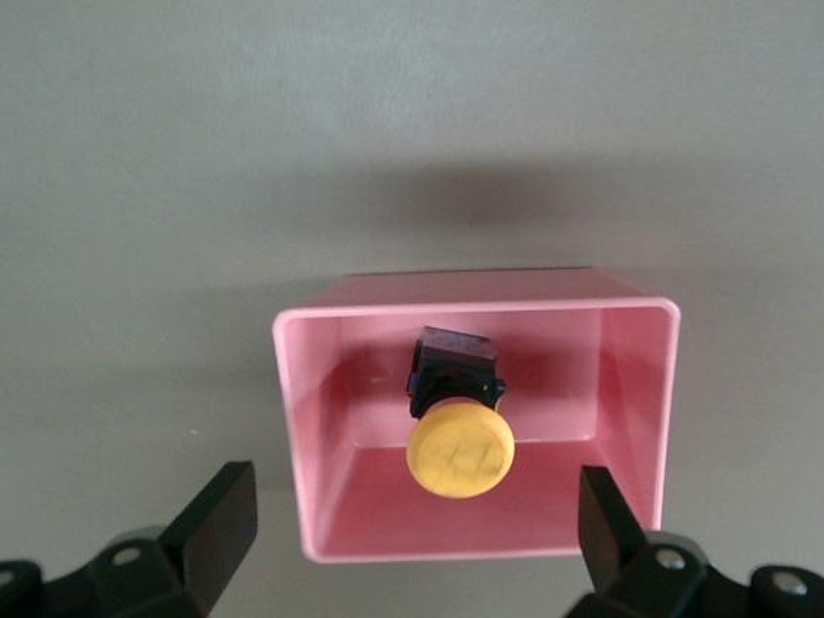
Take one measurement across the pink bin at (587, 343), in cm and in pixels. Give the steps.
Real size: about 14.1 cm
Edge pixels: (288, 420), (669, 408)
Size in pixels = sqrt((669 - 288)^2 + (420 - 408)^2) = 381 px
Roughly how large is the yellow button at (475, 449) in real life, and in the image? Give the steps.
Real size: about 3.8 cm
Edge pixels: (407, 449), (514, 449)
Size in pixels = 514 - 407 = 107 px
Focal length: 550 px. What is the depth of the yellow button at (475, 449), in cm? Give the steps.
Depth = focal length * real size / size in pixels = 550 * 3.8 / 107 = 19.5 cm
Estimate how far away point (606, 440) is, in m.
0.271
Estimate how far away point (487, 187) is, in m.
0.252
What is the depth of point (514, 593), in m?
0.315
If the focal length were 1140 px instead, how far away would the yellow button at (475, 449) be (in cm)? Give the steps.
Depth = focal length * real size / size in pixels = 1140 * 3.8 / 107 = 40.5 cm
